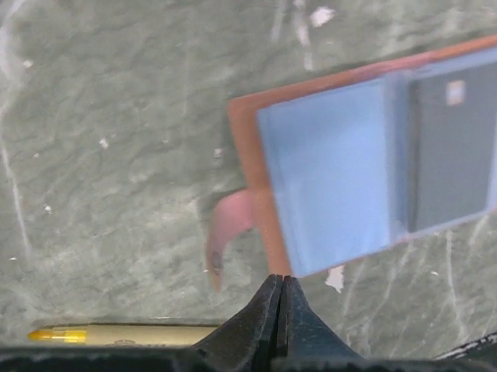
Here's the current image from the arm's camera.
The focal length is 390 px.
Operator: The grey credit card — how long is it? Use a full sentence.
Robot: End to end, the grey credit card spans about 3.3 inches.
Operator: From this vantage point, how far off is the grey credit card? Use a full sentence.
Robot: The range from the camera to the grey credit card is 7.9 inches.
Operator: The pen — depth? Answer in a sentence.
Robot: The camera's distance to the pen comes out to 7.6 inches.
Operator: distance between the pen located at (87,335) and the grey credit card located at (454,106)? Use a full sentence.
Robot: Between the pen located at (87,335) and the grey credit card located at (454,106), the distance is 8.7 inches.
